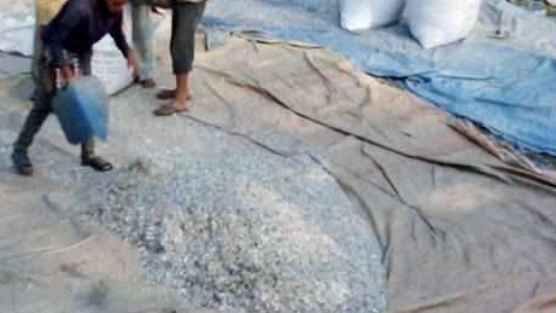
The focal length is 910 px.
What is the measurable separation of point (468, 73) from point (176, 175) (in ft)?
9.27

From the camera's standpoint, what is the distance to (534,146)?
19.3 feet

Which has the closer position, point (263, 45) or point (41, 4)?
point (41, 4)

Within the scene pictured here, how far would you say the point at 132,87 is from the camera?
20.4ft

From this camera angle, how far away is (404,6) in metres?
7.53

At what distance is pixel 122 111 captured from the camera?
5.90 metres

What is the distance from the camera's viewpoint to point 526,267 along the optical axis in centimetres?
455

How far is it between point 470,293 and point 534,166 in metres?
1.42

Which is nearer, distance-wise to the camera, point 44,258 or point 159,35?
point 44,258

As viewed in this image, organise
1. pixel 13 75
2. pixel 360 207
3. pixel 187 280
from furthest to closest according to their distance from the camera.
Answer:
pixel 13 75 → pixel 360 207 → pixel 187 280

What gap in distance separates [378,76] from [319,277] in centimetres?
283

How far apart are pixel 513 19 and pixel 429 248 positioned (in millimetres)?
3473

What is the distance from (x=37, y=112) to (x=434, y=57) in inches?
127

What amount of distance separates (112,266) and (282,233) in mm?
816

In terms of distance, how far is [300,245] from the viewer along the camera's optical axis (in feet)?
14.0

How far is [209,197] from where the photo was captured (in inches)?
176

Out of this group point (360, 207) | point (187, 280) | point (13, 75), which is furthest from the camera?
point (13, 75)

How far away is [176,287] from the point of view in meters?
4.17

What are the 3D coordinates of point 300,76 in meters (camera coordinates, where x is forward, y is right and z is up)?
(6.47, 0.16, 0.56)

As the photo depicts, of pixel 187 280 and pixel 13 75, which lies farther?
pixel 13 75

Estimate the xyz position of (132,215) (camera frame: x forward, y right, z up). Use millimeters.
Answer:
(4559, -732, -298)

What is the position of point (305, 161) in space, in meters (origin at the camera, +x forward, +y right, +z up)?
(5.37, 0.16, -0.03)

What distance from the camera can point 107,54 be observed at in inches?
235
